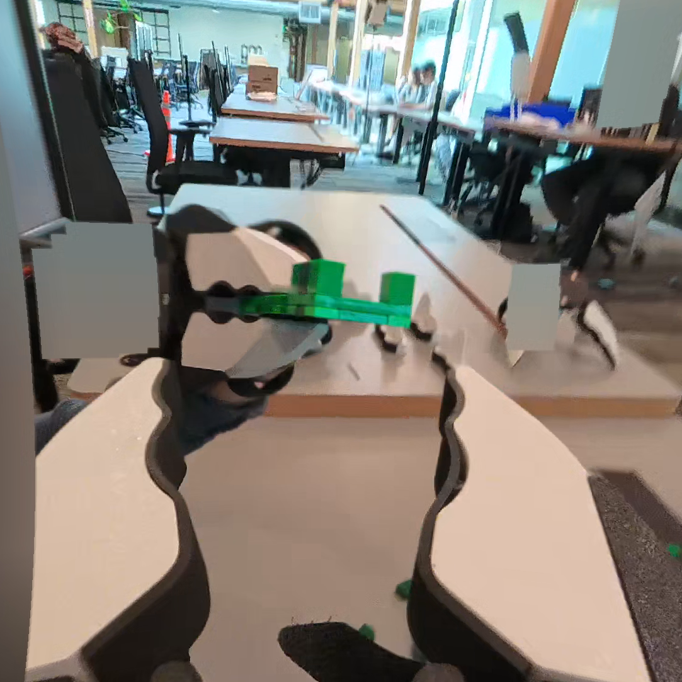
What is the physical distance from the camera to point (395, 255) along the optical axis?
1.108m

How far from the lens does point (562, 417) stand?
643 mm

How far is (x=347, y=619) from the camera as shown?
35.4 centimetres

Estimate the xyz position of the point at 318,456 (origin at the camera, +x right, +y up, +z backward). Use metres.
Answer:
(-0.023, -0.123, -0.521)

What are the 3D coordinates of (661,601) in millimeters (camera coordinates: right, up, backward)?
(43, -35, -67)

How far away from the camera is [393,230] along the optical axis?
1291mm

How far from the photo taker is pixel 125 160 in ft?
16.558

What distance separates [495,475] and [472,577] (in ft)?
0.077

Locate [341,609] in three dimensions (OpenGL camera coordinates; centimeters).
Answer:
(0.0, -20.3, -36.2)

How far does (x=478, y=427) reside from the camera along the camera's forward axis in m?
0.101

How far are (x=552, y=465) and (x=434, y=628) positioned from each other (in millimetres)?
39

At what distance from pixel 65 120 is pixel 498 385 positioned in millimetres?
1185

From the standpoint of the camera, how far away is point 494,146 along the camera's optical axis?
466.8 cm

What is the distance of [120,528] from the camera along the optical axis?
0.073 meters

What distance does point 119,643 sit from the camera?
0.058 metres

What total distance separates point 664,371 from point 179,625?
8.929 feet
